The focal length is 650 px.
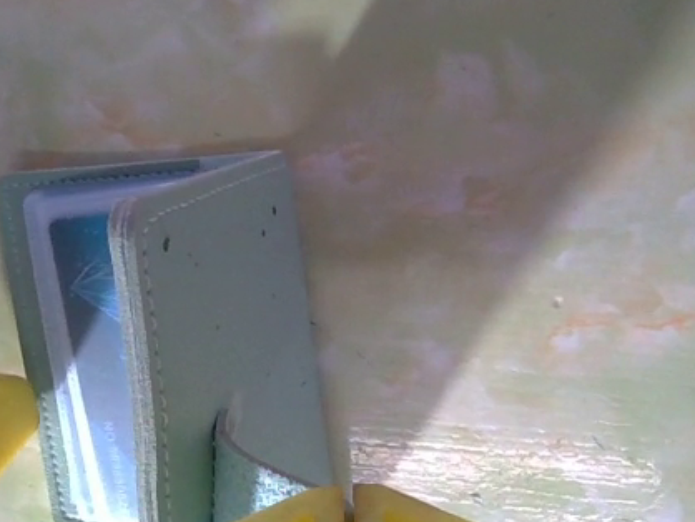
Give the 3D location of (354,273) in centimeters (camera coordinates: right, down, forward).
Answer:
(0.2, 0.3, 16.4)

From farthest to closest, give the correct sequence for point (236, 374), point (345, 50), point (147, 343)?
point (345, 50) → point (236, 374) → point (147, 343)

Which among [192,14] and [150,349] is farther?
[192,14]

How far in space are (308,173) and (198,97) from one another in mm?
35

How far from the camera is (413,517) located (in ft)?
0.259

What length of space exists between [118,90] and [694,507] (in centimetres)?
17.9

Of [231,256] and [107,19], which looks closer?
[231,256]

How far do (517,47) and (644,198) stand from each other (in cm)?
4.5

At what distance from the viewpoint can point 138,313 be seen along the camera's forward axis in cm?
9.5

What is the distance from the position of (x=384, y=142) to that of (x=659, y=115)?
61mm

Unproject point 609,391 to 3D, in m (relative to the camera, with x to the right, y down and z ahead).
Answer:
(0.063, 0.031, 0.156)

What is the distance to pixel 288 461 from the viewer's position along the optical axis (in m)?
0.147

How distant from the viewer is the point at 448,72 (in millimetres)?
151

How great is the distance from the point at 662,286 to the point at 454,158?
56mm

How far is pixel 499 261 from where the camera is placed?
15.6 centimetres

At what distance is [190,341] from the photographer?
10.8cm

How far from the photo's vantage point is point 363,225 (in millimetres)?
161

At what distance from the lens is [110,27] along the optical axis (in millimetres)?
166

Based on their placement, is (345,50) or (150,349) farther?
(345,50)

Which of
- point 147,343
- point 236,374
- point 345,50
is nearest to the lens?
point 147,343

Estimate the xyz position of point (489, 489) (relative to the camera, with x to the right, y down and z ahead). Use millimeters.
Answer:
(37, 59, 167)

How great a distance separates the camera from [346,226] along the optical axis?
0.533 feet

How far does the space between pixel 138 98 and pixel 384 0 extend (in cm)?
6.8
